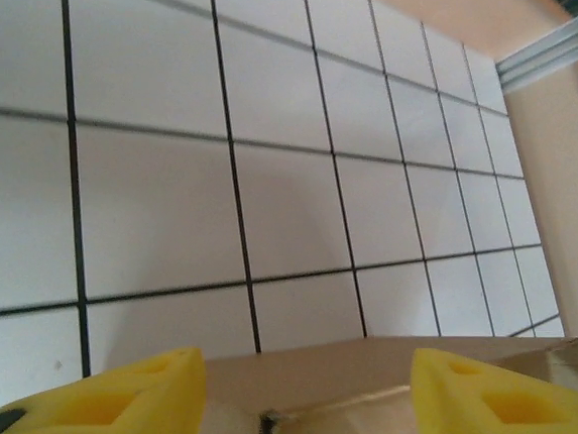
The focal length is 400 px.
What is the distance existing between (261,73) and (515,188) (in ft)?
1.403

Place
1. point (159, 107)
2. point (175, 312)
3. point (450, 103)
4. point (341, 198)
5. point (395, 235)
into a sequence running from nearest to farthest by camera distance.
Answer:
point (175, 312) < point (159, 107) < point (341, 198) < point (395, 235) < point (450, 103)

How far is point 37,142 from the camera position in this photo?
211 mm

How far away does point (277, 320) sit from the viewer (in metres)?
0.272

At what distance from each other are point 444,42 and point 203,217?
0.444 metres

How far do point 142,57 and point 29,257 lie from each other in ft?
0.464

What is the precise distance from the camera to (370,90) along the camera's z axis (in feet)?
1.312

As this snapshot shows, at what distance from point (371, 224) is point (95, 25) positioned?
251 mm

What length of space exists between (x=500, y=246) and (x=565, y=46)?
32.1 centimetres

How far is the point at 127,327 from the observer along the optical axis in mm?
215

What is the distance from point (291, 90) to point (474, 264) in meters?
0.283

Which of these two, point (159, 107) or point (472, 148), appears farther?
point (472, 148)

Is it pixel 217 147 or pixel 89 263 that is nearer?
pixel 89 263

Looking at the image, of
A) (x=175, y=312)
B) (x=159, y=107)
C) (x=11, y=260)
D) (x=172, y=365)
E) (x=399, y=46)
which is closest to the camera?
(x=172, y=365)

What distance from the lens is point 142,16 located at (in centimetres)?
26.6

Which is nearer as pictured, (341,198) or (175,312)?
(175,312)

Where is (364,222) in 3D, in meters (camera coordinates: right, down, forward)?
(0.066, 0.005, 0.347)

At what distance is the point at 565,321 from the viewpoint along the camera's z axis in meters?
0.556

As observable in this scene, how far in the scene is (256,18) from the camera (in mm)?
329

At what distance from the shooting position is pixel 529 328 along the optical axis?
48.2 centimetres

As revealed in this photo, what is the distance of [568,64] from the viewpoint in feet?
1.876

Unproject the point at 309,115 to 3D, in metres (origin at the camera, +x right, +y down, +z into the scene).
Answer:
(0.017, -0.086, 0.338)

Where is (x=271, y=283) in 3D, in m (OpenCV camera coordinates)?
(-0.012, 0.046, 0.276)
